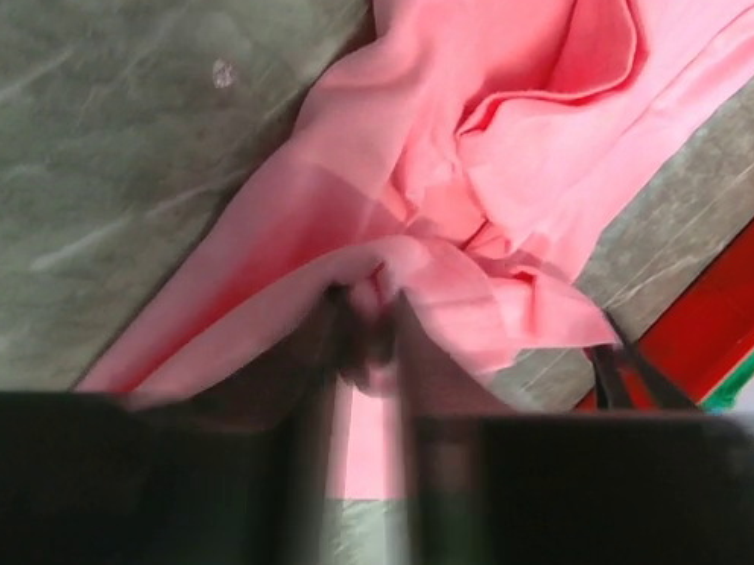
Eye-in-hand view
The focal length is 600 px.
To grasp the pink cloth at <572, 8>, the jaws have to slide right.
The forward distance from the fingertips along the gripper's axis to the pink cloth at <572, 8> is 10.0 centimetres.
